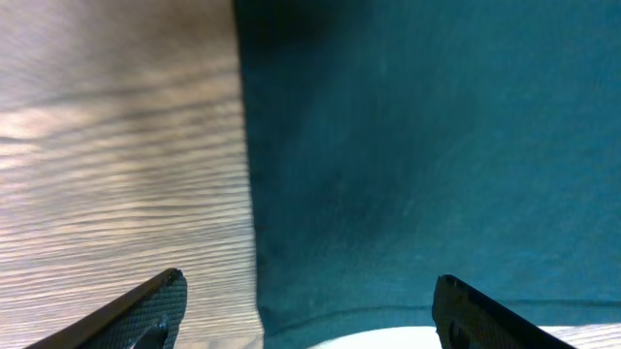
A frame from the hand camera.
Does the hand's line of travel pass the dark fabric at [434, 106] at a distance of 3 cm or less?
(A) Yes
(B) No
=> B
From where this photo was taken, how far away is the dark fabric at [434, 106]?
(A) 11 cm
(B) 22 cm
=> A
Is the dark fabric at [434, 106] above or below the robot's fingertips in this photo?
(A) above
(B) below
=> A
